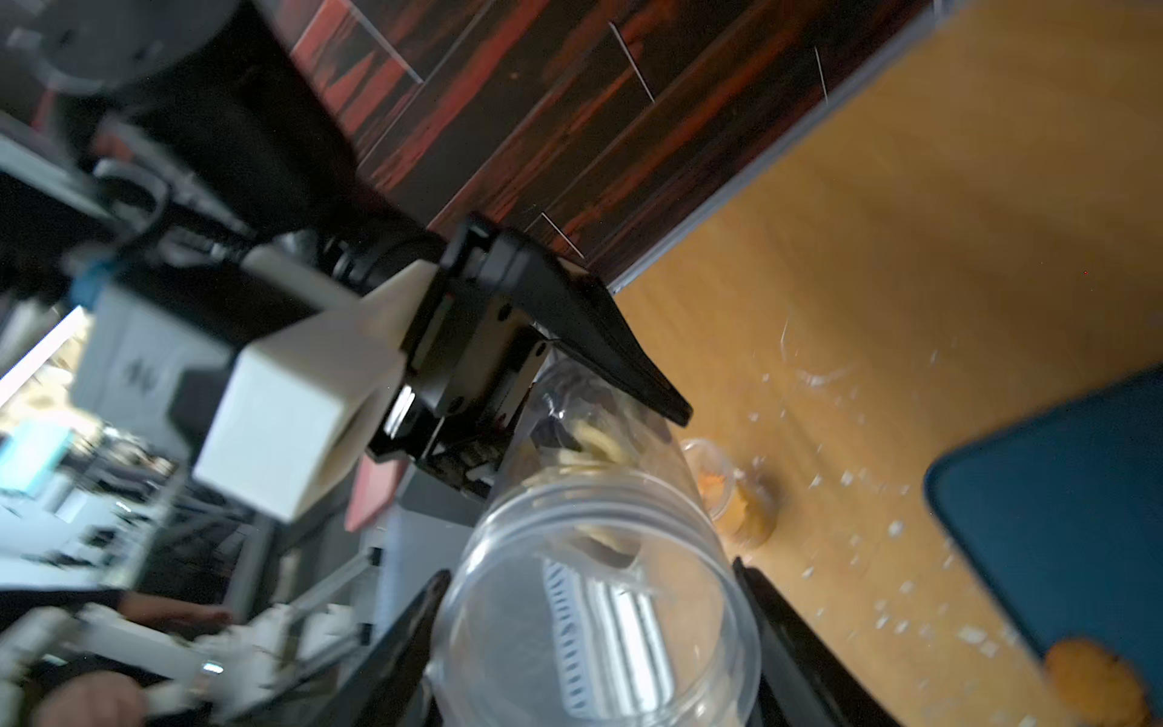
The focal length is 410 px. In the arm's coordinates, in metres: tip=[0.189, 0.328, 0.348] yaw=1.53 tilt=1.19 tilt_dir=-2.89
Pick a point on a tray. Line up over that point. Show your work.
Tray: pixel (1070, 504)
Going straight down, the gripper lands at: (591, 592)
Gap right in the picture ~ 0.164 m
Gap up in the picture ~ 0.078 m
Picture right, in the arm's axes = (cos(yaw), sin(yaw)) = (cos(1.53), sin(1.53)) = (0.041, 0.999)
Picture up, in the arm's axes = (-sin(yaw), cos(yaw)) = (-0.999, 0.041)
Move = gap right * picture right + gap up * picture up = 0.164 * (0.041, 0.999) + 0.078 * (-0.999, 0.041) = (-0.071, 0.167) m
New position = tip + move = (0.189, 0.328) + (-0.071, 0.167) = (0.118, 0.495) m
Length of the move = sqrt((-0.071)**2 + 0.167**2) = 0.181 m
Lined up before moving (within 0.02 m)? 0.181 >= 0.02, so no
